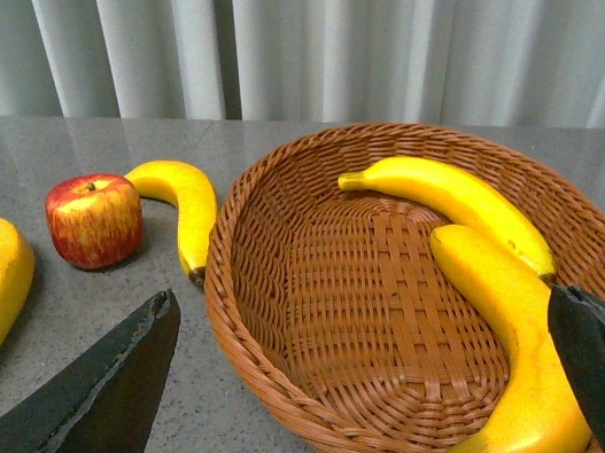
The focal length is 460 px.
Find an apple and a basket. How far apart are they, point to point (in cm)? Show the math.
Apple: pixel (94, 209), depth: about 33.2 cm
Basket: pixel (339, 320), depth: about 29.4 cm
Difference in the image plane: about 19.0 cm
Depth difference = 33.2 - 29.4 = 3.8 cm
Distance = sqrt(difference in the image plane^2 + depth difference^2) = sqrt(19.0^2 + 3.8^2) = 19.4 cm
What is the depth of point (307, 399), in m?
0.179
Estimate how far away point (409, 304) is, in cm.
30.7
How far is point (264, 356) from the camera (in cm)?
19.9
